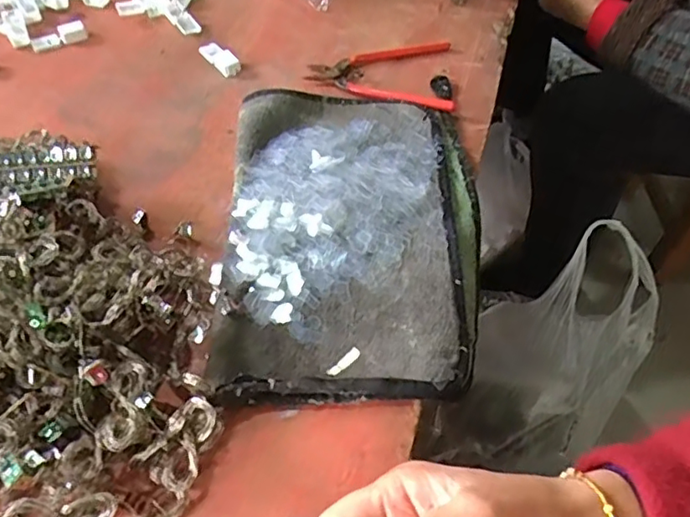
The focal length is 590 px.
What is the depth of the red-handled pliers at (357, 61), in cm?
56.4
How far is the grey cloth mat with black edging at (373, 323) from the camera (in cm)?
45.0
